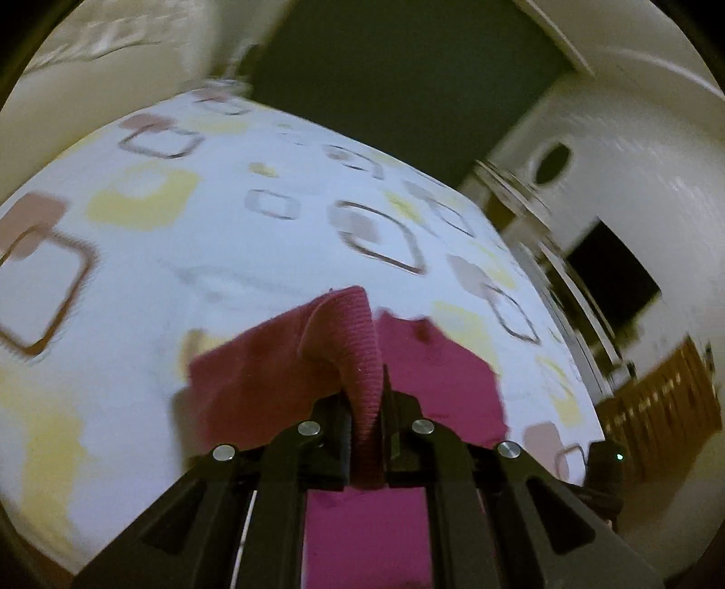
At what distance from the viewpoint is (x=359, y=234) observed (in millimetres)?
647

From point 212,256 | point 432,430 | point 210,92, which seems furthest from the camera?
point 210,92

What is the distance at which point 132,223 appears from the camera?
0.34 meters

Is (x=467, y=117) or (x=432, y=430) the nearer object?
(x=432, y=430)

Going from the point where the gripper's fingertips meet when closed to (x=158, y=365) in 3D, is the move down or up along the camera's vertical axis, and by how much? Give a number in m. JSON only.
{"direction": "down", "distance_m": 0.039}

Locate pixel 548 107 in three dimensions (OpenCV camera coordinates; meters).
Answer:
(2.249, -2.385, 2.176)

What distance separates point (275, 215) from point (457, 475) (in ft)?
1.88

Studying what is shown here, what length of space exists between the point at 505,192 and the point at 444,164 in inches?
32.64

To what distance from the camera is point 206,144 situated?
1.980 ft

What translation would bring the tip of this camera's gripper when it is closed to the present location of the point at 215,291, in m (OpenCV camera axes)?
(-0.215, -0.051, 0.226)

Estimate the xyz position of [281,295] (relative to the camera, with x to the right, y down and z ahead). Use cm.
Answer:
(-12.9, -1.1, 41.5)

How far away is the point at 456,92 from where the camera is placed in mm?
2157

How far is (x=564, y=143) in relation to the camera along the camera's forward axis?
204.7 cm

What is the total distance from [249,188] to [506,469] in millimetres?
660

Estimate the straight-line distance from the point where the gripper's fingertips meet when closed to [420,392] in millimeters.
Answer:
304

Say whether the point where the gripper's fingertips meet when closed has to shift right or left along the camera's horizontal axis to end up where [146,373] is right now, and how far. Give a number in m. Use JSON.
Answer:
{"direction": "left", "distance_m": 0.249}

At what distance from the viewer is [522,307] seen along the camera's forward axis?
2.938 ft

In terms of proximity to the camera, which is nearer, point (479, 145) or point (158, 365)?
point (158, 365)

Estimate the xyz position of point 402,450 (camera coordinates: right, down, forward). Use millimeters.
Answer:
(11, 42, 70)

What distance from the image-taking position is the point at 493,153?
2735 millimetres

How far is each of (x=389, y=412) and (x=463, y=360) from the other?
1.502 feet

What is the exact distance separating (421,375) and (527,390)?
36.4cm

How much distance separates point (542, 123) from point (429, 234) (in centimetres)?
308.0

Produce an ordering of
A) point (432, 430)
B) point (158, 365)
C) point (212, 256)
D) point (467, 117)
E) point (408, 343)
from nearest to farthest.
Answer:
point (432, 430) < point (158, 365) < point (212, 256) < point (408, 343) < point (467, 117)

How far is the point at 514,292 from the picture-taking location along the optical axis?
94.0cm

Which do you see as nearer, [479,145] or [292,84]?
[292,84]

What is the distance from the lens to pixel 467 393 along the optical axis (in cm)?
45.0
